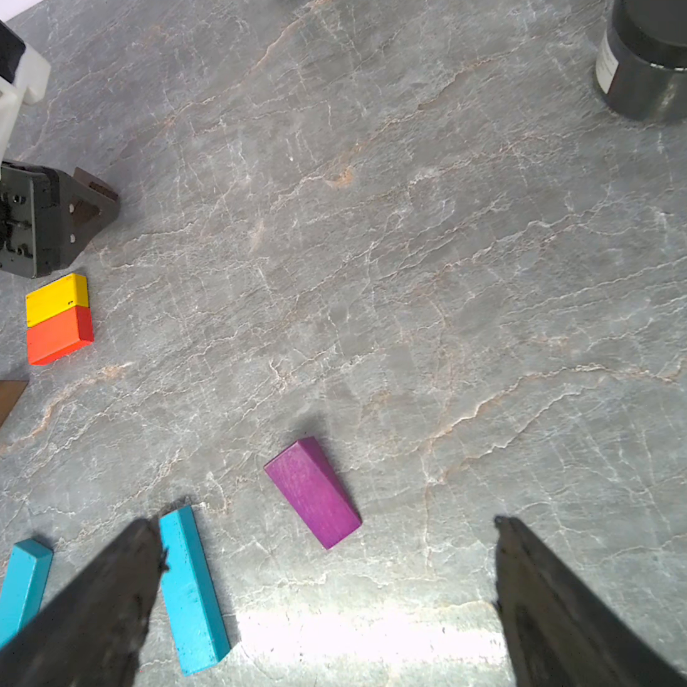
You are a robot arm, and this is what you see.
* **fingertips to the yellow block located at 64,294:** 35.7 cm
* **the red block located at 61,334 left-right relation to gripper:** left
* **jaw tips to the red block located at 61,334 forward along the tool axis:** 24.8 cm
